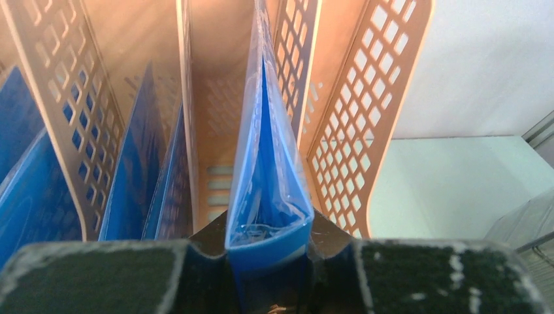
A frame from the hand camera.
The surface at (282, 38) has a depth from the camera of 23.9 centimetres.
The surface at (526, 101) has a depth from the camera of 51.2 centimetres.
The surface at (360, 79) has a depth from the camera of 27.2 centimetres.
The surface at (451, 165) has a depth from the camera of 48.5 centimetres.
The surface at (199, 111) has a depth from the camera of 31.4 centimetres.
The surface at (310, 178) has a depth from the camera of 40.0 centimetres.
